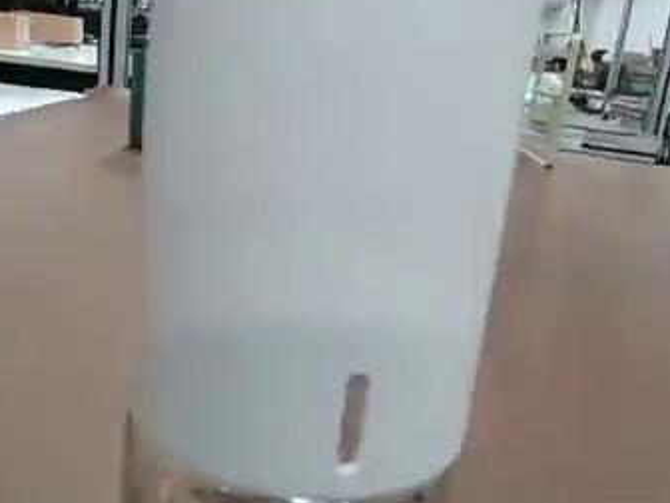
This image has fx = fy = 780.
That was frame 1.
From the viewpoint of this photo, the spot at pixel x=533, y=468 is twenty-seven centimetres away.
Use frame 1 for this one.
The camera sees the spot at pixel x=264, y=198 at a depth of eleven centimetres.
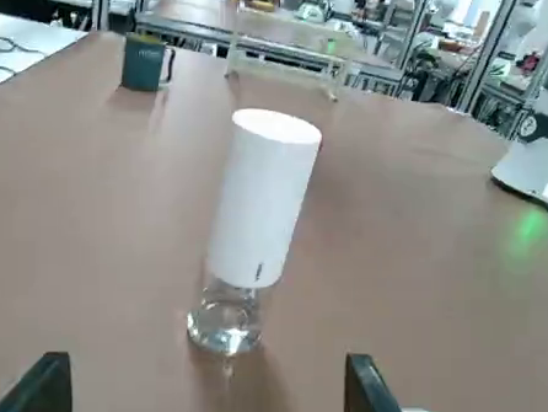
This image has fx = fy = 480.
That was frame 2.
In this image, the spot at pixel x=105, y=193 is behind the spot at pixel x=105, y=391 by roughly twenty-four centimetres.
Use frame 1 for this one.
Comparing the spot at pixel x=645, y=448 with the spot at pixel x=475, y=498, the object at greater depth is the spot at pixel x=645, y=448.
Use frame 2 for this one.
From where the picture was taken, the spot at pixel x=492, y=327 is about fifty centimetres away.
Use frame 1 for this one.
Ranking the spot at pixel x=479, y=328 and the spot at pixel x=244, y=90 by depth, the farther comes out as the spot at pixel x=479, y=328.
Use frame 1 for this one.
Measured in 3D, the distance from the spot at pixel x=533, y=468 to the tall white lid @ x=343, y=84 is twenty-one centimetres.
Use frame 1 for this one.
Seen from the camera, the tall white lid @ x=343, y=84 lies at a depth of ten centimetres.
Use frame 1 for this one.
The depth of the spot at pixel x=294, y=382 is eleven centimetres.
